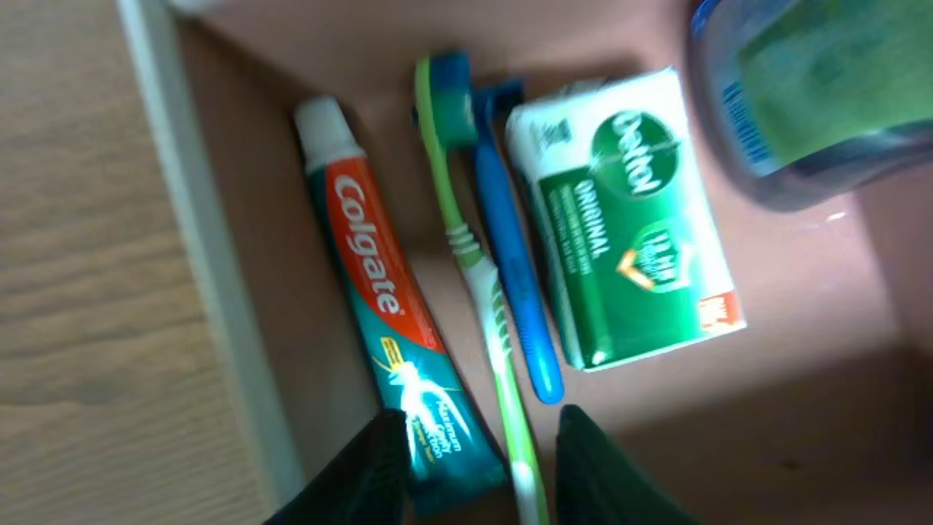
how far away is the toothbrush located at (442, 72) from the camera in this shot
Round it.
6 inches
